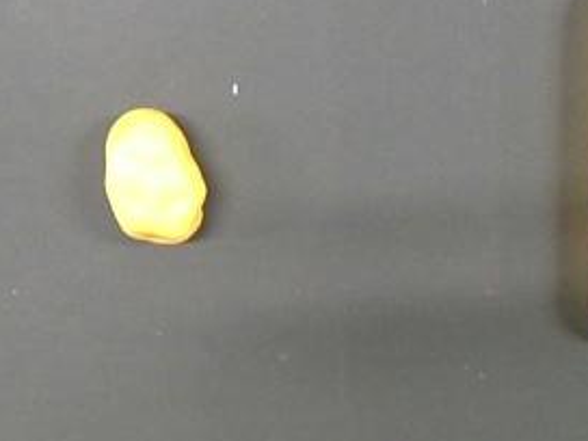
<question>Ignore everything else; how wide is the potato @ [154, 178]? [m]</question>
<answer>Somewhere near 0.067 m.</answer>
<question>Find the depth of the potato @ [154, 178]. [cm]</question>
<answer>The depth is 56.0 cm.</answer>
